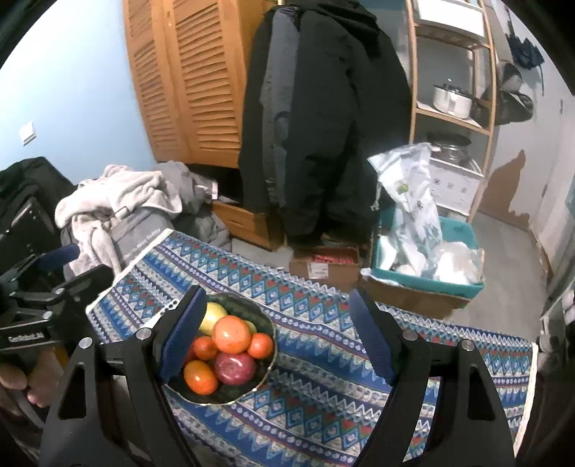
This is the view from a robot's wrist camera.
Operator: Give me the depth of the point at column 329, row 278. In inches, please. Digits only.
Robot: 31.7
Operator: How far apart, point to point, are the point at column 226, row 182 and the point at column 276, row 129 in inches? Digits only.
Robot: 24.4
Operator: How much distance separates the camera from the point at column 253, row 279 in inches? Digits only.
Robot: 20.0
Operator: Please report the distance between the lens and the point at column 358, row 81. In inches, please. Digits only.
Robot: 17.6
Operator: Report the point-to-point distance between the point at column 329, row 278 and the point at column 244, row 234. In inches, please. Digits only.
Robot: 19.0
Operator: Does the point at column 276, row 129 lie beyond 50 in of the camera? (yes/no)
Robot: no
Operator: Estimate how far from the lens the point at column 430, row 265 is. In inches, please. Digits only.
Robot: 19.9
